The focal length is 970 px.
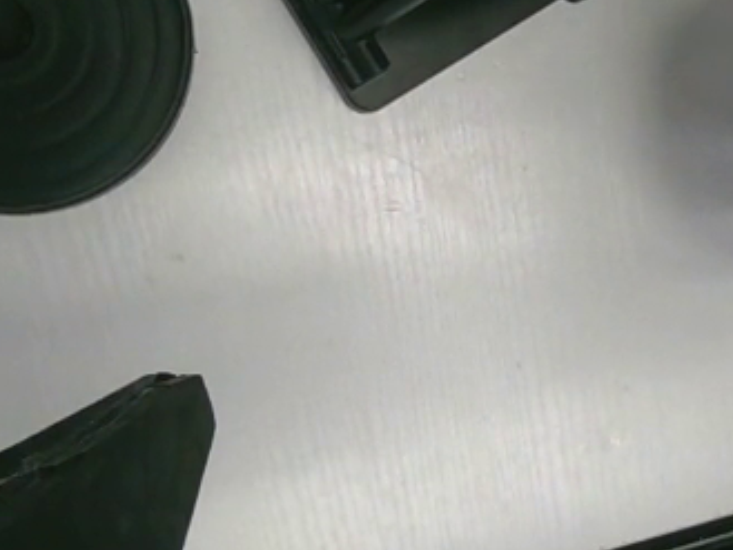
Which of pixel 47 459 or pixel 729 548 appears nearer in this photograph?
pixel 47 459

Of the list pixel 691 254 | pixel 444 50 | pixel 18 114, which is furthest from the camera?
pixel 691 254

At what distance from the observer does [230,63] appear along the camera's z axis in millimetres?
340

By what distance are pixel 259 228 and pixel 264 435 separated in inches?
2.92

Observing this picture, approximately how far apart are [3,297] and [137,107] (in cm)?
7.7

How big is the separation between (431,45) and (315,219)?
7.4 cm

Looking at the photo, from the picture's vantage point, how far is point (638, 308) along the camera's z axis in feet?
1.226

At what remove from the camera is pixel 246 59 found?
1.117ft

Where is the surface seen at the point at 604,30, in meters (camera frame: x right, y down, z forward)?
(0.091, -0.094, 0.361)

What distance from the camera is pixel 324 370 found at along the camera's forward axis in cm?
35.5

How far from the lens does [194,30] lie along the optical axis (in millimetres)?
337

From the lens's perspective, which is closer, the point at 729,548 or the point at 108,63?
the point at 108,63

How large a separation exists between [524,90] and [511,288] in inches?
2.94

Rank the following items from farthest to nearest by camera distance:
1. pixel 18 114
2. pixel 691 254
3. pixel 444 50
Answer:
1. pixel 691 254
2. pixel 444 50
3. pixel 18 114

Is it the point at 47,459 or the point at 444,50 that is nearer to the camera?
the point at 47,459

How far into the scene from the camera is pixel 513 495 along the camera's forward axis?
37.2 cm

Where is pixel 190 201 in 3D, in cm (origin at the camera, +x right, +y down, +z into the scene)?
(-5.9, -2.5, 34.2)

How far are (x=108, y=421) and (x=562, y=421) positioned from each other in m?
0.276

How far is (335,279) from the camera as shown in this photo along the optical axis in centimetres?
35.3

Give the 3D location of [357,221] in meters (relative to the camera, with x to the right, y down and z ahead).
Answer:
(-0.002, -0.019, 0.352)

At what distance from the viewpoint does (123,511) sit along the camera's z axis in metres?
0.121

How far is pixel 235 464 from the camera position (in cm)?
35.3

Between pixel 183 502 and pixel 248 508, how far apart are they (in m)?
0.217
